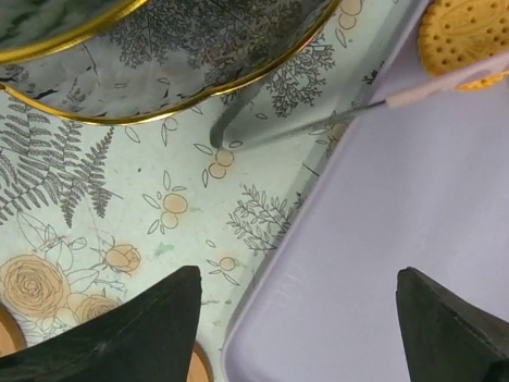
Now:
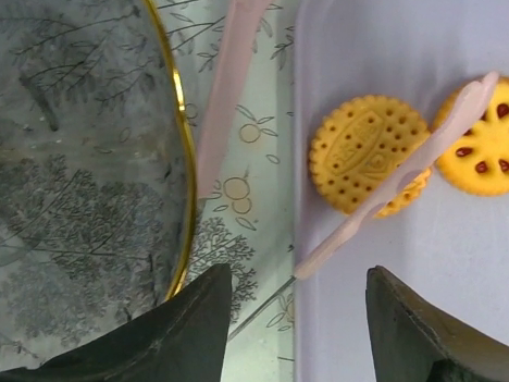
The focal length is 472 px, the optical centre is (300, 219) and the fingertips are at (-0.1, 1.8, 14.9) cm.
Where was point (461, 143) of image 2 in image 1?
out of view
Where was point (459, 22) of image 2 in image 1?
out of view
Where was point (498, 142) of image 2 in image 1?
out of view
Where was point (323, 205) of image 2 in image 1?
[415, 55]
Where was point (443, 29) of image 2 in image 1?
out of view
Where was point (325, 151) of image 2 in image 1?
[446, 10]
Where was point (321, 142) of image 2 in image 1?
[447, 0]
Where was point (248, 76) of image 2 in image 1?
out of view
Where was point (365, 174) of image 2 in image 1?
[464, 46]
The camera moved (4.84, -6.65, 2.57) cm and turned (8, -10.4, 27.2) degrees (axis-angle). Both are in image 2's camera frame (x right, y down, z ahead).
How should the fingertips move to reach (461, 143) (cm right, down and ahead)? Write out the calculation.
Match in image 1: out of view, so can't triangulate
Depth ≈ 18.3 cm
Right of the camera = (x - centre x) · depth / focal length = (461 - 300) · 18.3 / 472 = 6.2 cm
Down from the camera = (y - centre y) · depth / focal length = (143 - 219) · 18.3 / 472 = -2.9 cm
Offset = (right, down, depth) - fingertips = (6.2, -2.9, 18.3) - (-0.1, 1.8, 14.9) = (6.3, -4.7, 3.4) cm
Would closing now pinch that exact spot? no
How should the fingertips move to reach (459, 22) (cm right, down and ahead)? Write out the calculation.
Match in image 1: out of view, so can't triangulate
Depth ≈ 18.2 cm
Right of the camera = (x - centre x) · depth / focal length = (459 - 300) · 18.2 / 472 = 6.1 cm
Down from the camera = (y - centre y) · depth / focal length = (22 - 219) · 18.2 / 472 = -7.6 cm
Offset = (right, down, depth) - fingertips = (6.1, -7.6, 18.2) - (-0.1, 1.8, 14.9) = (6.2, -9.4, 3.3) cm
Would closing now pinch that exact spot? no
